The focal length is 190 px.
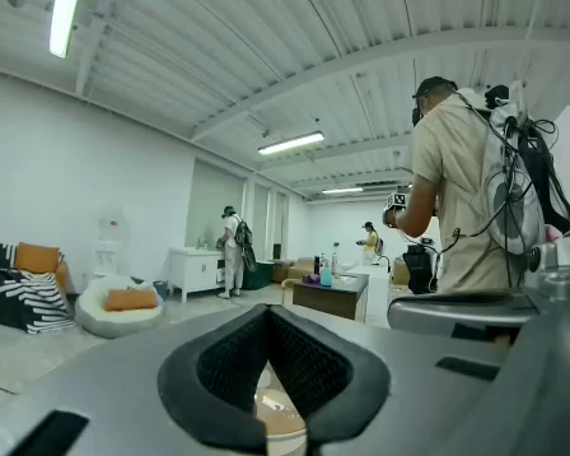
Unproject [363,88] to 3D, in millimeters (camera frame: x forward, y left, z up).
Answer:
(1944, -1004, 1685)

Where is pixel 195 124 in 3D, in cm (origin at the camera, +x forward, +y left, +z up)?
(275.8, 151.0, 175.6)

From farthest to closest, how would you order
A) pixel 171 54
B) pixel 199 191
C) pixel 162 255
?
pixel 199 191, pixel 162 255, pixel 171 54

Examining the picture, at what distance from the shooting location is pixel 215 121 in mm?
2526

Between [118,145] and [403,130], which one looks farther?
[403,130]

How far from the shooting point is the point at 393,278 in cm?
470.7

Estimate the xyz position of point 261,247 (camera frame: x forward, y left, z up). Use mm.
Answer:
(5143, 629, -538)

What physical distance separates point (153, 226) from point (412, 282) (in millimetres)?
4131

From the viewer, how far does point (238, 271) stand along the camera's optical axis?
10.930 feet

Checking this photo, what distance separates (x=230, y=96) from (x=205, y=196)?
203.4 cm

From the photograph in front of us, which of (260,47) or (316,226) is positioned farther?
(316,226)

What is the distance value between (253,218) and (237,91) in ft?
10.515

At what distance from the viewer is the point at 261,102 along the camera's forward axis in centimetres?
206.1

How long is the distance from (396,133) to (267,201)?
3.577 m

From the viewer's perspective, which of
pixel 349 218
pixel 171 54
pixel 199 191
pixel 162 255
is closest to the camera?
pixel 171 54

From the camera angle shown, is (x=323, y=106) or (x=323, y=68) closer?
(x=323, y=68)

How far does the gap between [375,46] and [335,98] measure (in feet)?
2.991

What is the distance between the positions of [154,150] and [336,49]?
2944mm

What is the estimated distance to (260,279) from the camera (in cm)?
401.7

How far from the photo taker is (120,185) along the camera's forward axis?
7.021ft

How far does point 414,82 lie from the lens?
170.0 cm

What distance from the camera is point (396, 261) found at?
15.387 feet

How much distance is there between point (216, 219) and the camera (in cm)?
380.6
